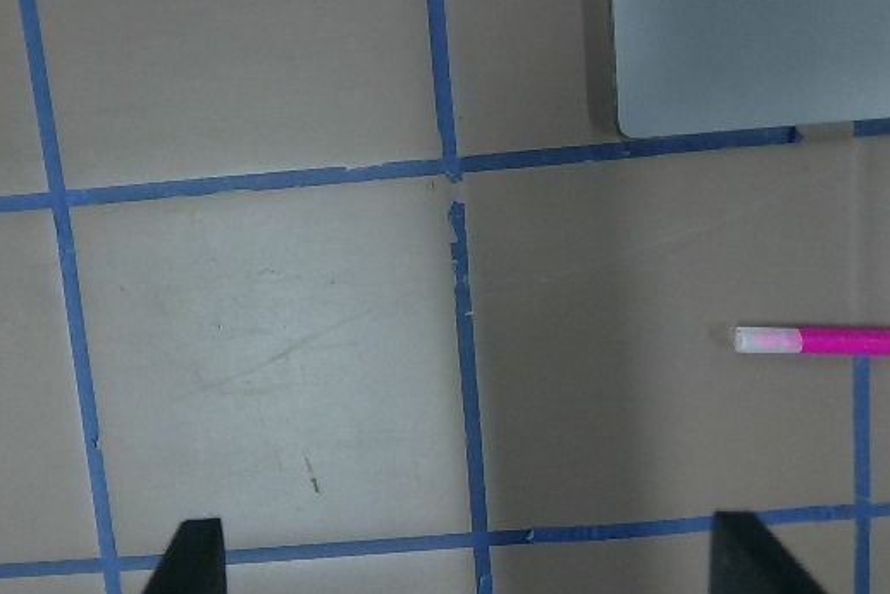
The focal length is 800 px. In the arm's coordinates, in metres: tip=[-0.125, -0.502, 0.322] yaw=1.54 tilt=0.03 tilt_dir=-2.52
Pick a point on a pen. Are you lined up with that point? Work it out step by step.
Pen: pixel (842, 340)
Where the gripper would land: (433, 289)
Offset right in the picture ≈ 0.245 m
Offset up in the picture ≈ -0.034 m
Picture right, in the arm's axes = (cos(yaw), sin(yaw)) = (cos(1.54), sin(1.54)) = (0.031, 1.000)
Picture up, in the arm's axes = (-sin(yaw), cos(yaw)) = (-1.000, 0.031)
Move = offset right × picture right + offset up × picture up = 0.245 × (0.031, 1.000) + (-0.034) × (-1.000, 0.031) = (0.042, 0.244) m
Target = tip + move = (-0.125, -0.502) + (0.042, 0.244) = (-0.083, -0.258) m
Length of the move = √(0.042² + 0.244²) = 0.248 m
Lined up (within 0.02 m)? 0.248 ≥ 0.02, so no
